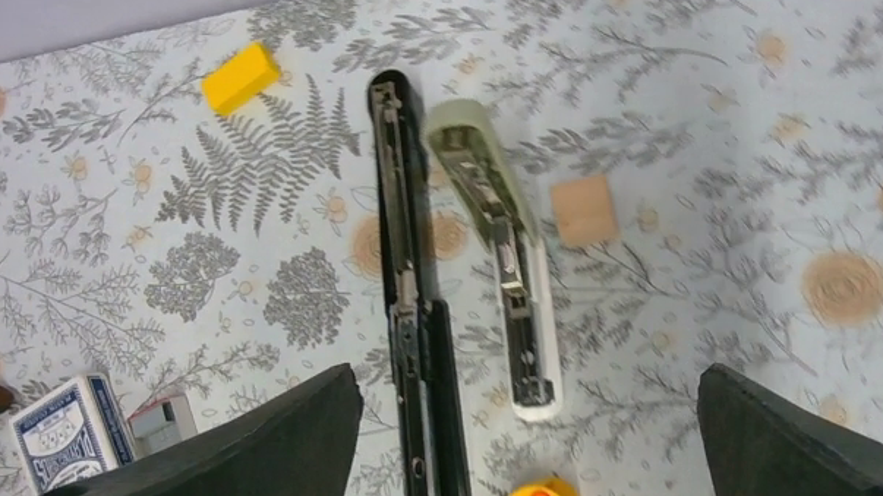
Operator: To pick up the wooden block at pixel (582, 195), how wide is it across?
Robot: 0.030 metres.
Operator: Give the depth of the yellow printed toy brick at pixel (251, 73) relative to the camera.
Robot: 0.414 metres.
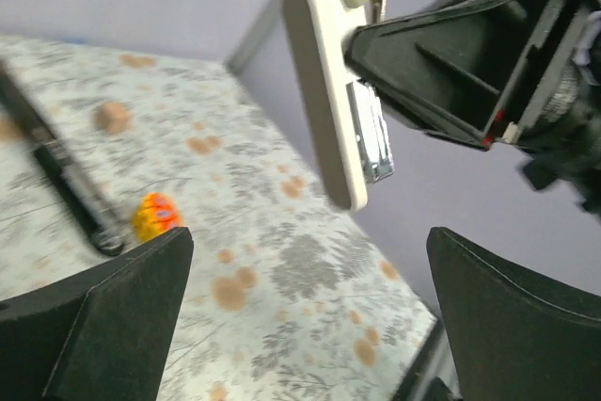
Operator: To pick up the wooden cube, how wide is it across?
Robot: 0.043 metres.
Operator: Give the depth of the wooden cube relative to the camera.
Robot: 0.530 metres.
